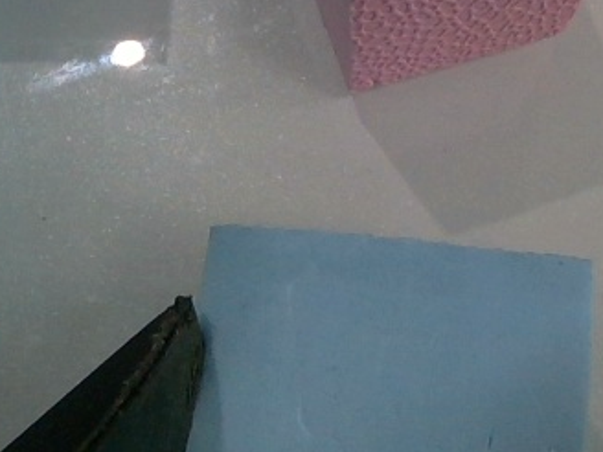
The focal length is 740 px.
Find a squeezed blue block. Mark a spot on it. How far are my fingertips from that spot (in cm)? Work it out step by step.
Where the fingertips would meet: pixel (477, 293), depth ≈ 10.2 cm
Squeezed blue block: pixel (390, 414), depth ≈ 10.1 cm
Ahead = object depth - fingertip depth = 10.1 - 10.2 = -0.1 cm
Right of the fingertips ≈ -1.2 cm
Down from the fingertips ≈ 1.7 cm
Total distance = √(ahead² + right² + down²) = √((-0.1)² + (-1.2)² + 1.7²) = 2.1 cm
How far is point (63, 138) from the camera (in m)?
0.176
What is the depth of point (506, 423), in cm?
10.1
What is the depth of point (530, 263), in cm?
11.0
